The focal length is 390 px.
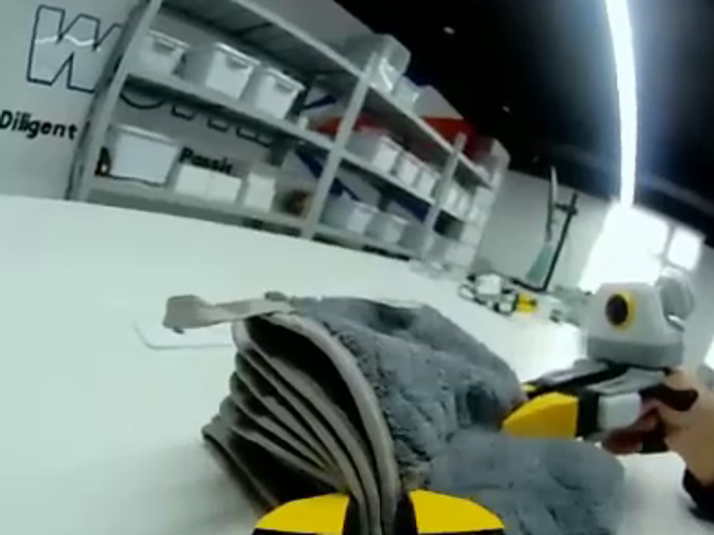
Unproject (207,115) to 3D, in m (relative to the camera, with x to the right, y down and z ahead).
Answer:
(-1.003, -1.048, 2.345)

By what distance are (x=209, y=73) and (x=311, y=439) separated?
6.527ft

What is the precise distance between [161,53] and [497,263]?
5084 mm

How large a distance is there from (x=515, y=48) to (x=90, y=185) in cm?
331.1

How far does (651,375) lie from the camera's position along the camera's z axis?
21.3cm

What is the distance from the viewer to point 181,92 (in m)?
1.695

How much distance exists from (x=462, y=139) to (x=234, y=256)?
3.420 metres

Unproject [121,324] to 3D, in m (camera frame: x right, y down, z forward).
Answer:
(-0.178, 0.037, 0.251)

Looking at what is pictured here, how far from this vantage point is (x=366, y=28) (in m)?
3.009

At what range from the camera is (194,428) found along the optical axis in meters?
0.174

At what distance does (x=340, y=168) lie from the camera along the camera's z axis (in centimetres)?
335.0

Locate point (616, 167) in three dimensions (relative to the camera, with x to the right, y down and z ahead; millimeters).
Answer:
(3342, -1443, 4138)

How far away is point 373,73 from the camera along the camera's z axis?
2504 millimetres

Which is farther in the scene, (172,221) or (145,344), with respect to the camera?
(172,221)

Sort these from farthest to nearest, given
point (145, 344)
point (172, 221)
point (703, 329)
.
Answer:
point (703, 329) → point (172, 221) → point (145, 344)

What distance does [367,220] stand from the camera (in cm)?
316.9

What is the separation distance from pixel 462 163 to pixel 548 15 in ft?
5.973

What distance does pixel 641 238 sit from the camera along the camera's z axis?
448.9cm

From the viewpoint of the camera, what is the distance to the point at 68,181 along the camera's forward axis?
1.785 meters

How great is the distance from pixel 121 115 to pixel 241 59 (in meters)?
0.844

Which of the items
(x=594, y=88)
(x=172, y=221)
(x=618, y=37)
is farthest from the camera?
(x=594, y=88)

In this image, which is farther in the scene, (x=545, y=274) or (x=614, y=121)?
(x=614, y=121)

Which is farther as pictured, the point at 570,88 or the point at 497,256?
the point at 497,256
